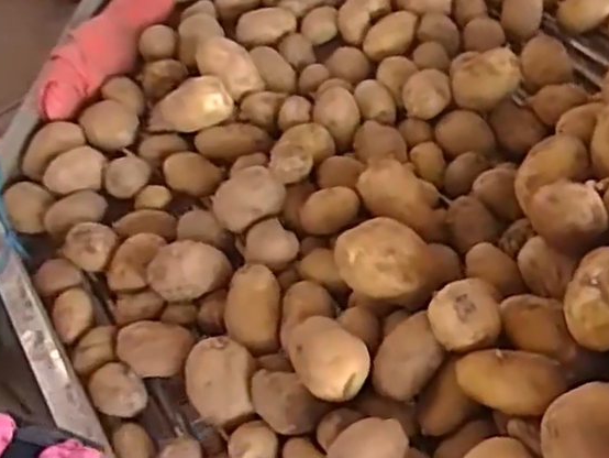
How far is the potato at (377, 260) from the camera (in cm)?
68.9
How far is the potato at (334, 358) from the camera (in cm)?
63.7
